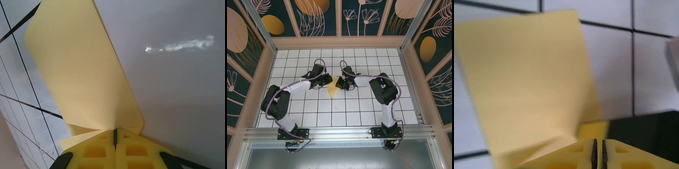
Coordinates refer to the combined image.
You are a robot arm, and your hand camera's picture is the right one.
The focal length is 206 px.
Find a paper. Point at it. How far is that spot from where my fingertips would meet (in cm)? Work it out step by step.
Where the fingertips would meet: at (600, 148), depth ≈ 9.4 cm
Paper: at (526, 82), depth ≈ 15.4 cm
Ahead = object depth − fingertip depth = 15.4 − 9.4 = 6.0 cm
Right of the fingertips ≈ -5.5 cm
Down from the fingertips ≈ -2.7 cm
Total distance = √(ahead² + right² + down²) = √(6.0² + (-5.5)² + (-2.7)²) = 8.6 cm
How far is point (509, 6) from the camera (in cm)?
14.8
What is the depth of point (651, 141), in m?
0.14
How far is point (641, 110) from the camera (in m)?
0.22
